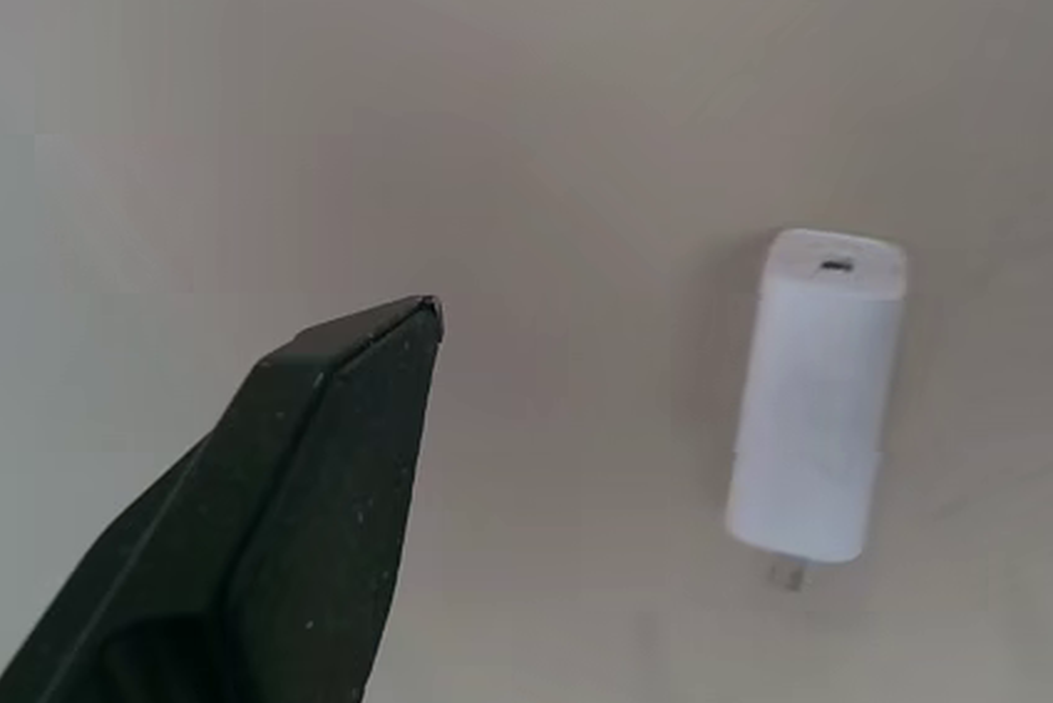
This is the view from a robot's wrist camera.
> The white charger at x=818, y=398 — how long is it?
5.0 centimetres.
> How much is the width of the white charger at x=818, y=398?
2.0 centimetres.
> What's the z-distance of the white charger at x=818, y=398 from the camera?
14.1 centimetres.
